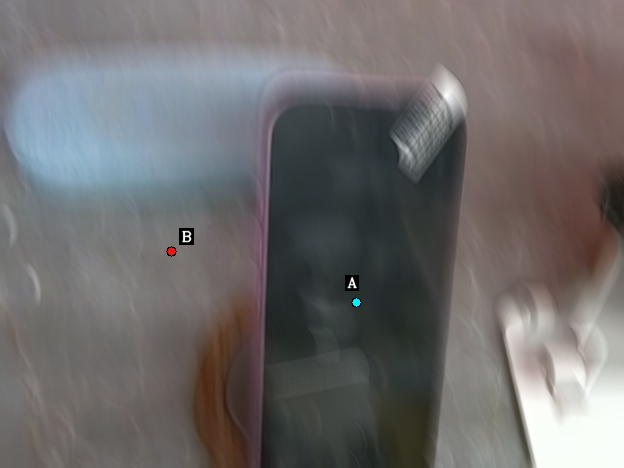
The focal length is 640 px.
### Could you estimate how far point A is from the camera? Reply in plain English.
Along the camera's viewing axis, point A is 223 mm out.

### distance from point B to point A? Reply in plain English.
The vector from point B to point A has a length of 124 mm.

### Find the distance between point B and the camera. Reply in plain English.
In this image, the depth of point B is roughly 319 mm.

